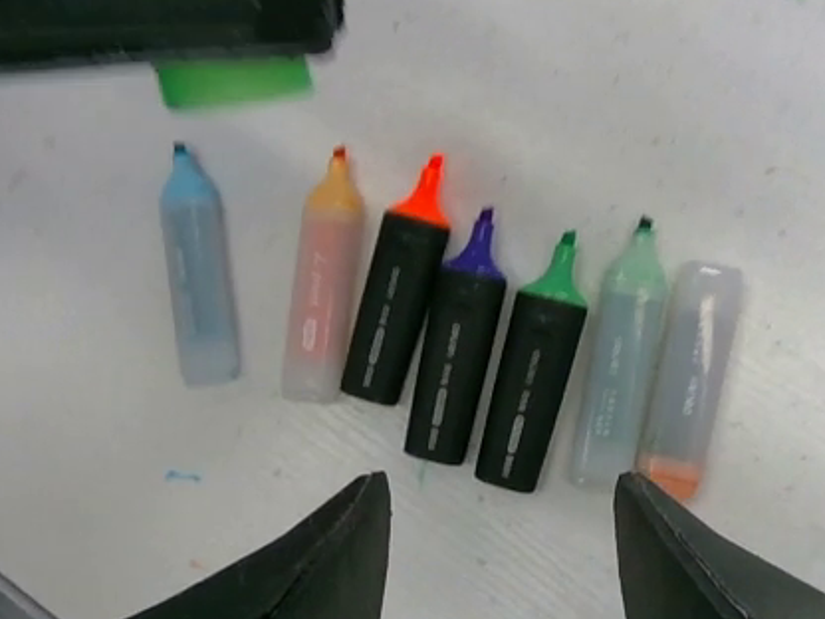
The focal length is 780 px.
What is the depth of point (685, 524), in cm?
11.5
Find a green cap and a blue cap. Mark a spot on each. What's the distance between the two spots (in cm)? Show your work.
Green cap: pixel (556, 286), depth ≈ 28.9 cm
Blue cap: pixel (476, 260), depth ≈ 29.5 cm
Difference in the image plane ≈ 3.1 cm
Depth difference = 29.5 − 28.9 = 0.6 cm
Straight-line distance = √(difference in the image plane² + depth difference²) = √(3.1² + 0.6²) = 3.2 cm
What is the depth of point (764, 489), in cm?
28.6
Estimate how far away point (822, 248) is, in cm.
28.8
